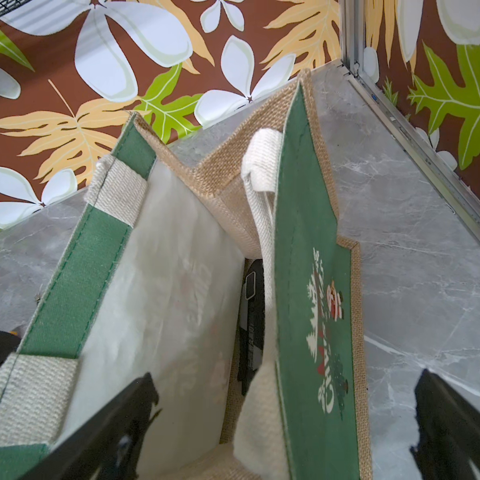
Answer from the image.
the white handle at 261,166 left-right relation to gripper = Left.
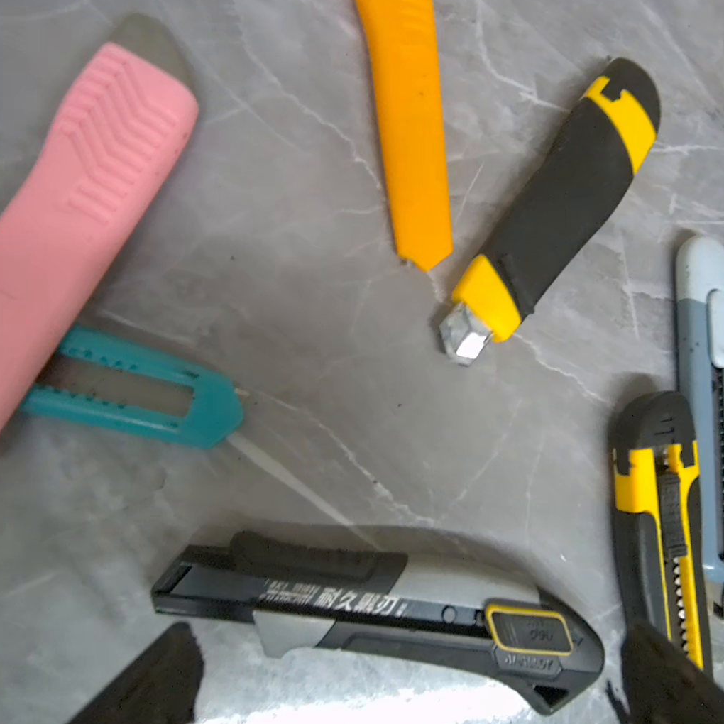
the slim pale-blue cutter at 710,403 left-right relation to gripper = Right.
